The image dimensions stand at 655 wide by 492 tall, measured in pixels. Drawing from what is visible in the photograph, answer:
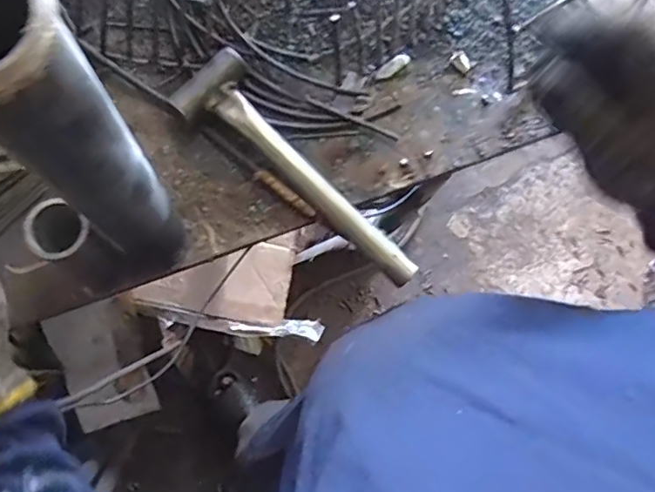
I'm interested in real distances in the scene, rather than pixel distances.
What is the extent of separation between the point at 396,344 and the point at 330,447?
8.3 centimetres

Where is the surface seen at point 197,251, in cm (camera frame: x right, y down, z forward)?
(-10.9, 0.4, 45.3)

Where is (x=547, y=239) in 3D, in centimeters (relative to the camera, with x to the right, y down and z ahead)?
(54.1, -1.9, 143.2)

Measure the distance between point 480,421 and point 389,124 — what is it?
0.287 meters

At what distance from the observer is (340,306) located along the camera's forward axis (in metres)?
1.333

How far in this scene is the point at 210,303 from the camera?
39.73 inches

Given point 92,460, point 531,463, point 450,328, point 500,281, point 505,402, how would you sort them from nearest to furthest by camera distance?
point 531,463 < point 505,402 < point 450,328 < point 92,460 < point 500,281

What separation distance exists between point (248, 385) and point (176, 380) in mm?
180

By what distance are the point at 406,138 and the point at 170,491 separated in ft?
3.577

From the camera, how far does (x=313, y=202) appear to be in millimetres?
457

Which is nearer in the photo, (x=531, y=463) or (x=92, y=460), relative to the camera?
(x=531, y=463)

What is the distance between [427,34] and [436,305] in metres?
0.255

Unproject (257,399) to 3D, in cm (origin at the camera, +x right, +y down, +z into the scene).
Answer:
(-16.5, 35.5, 128.7)

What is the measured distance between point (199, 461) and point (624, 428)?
3.796 feet

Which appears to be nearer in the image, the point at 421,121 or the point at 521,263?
the point at 421,121

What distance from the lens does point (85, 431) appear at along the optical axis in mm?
1035

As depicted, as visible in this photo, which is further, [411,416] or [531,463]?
[411,416]

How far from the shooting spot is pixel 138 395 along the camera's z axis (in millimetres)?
982

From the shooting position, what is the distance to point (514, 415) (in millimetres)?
270

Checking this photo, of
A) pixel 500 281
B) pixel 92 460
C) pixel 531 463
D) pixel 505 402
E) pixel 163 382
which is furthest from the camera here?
pixel 500 281

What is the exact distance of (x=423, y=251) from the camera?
1.410m

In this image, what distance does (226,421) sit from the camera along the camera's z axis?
123.7 centimetres

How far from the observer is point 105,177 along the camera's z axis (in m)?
0.268
